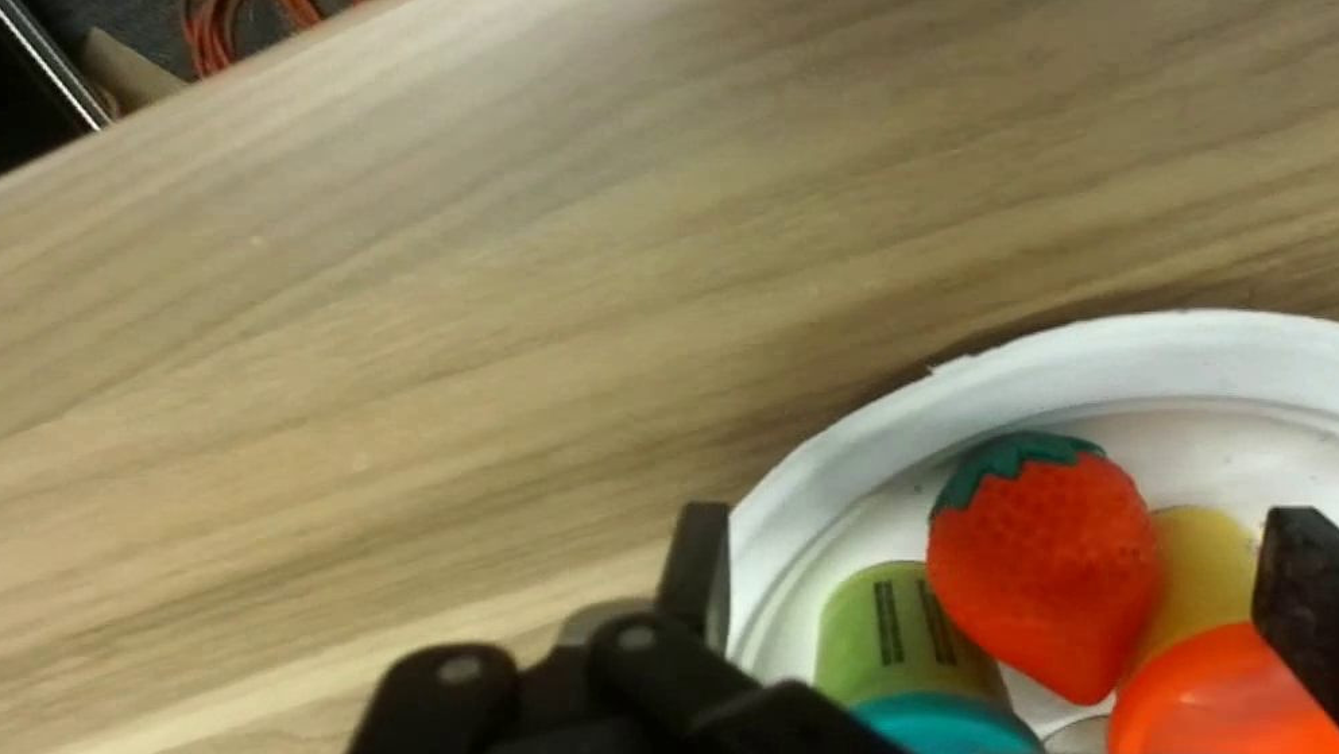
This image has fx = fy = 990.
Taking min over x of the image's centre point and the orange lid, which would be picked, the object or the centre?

the centre

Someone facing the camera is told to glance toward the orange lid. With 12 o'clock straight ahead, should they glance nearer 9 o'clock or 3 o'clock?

9 o'clock

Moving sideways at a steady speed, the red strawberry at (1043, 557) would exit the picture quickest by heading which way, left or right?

right

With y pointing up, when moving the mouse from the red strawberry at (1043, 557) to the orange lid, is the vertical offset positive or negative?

negative

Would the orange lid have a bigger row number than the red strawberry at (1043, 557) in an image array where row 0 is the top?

yes

